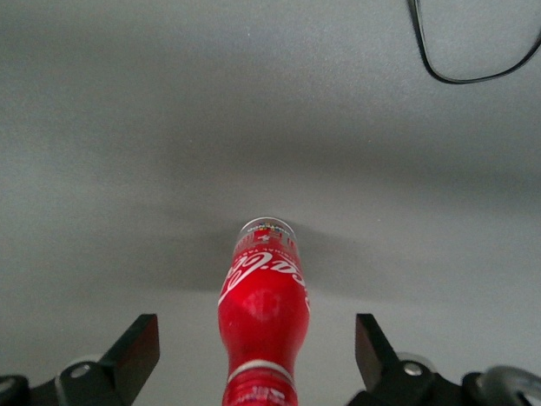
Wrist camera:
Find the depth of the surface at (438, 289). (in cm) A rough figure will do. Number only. 30
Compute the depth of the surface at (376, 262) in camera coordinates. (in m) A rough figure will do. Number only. 0.29
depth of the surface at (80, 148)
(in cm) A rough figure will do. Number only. 27
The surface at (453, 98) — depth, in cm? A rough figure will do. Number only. 26
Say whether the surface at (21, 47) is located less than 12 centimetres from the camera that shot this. no
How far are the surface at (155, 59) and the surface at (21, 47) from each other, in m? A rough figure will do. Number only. 0.10
